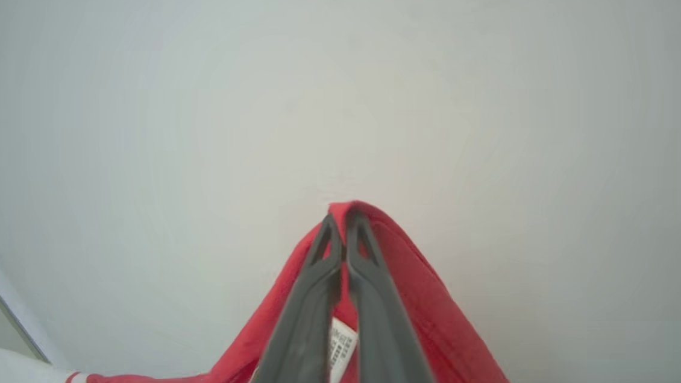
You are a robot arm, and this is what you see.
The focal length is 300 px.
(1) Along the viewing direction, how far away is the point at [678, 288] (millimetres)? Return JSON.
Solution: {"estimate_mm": 310}
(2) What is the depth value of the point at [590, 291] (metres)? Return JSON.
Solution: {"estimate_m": 0.350}
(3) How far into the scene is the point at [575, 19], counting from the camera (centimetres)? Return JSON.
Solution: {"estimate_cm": 29.2}
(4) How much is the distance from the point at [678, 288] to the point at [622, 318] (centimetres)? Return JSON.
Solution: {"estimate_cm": 7.0}
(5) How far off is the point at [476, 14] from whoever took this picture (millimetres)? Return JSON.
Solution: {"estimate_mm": 325}
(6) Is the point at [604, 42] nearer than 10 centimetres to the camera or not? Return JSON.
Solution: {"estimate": false}
